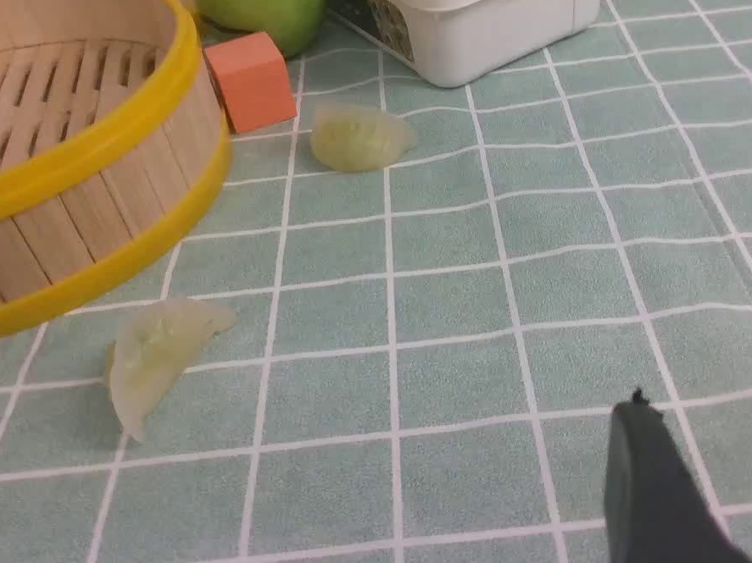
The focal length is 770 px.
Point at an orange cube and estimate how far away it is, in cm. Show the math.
Pixel: (247, 62)
Edge pixels: (238, 38), (267, 125)
Size in the image = √((267 - 238)² + (125 - 38)²) = 92 px
Real size ≈ 4.7 cm
Depth = focal length · real size / size in the image = 770 · 4.7 / 92 = 39.3 cm
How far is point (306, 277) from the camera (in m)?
0.327
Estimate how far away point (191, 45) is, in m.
0.357
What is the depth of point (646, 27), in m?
0.452
